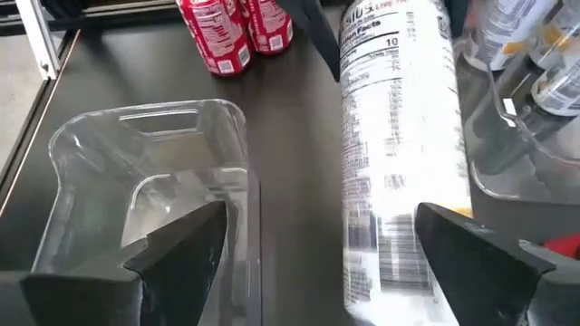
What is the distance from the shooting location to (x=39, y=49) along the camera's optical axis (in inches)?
16.70

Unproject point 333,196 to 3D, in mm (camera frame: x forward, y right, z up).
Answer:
(314, 41, -33)

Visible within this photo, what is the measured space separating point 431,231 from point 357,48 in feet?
0.300

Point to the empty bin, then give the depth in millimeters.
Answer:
(63,154), 253 millimeters

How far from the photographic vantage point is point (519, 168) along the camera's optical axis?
30.9cm

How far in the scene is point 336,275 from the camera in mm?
278

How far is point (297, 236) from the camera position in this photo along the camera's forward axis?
0.978 feet

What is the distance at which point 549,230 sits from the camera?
0.280 metres

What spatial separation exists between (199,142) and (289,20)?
0.210m

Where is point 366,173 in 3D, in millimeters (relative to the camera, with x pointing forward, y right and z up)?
(124, 30, -3)

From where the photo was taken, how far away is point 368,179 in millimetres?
123

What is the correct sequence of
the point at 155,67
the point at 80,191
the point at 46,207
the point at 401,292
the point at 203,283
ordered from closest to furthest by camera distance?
the point at 203,283 → the point at 401,292 → the point at 80,191 → the point at 46,207 → the point at 155,67

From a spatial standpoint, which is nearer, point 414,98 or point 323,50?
point 414,98

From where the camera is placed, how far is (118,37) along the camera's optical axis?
468mm

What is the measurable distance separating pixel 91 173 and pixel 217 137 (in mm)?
124

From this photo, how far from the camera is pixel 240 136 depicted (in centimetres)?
26.3

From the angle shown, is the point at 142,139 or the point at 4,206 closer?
the point at 142,139

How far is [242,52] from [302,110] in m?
0.110
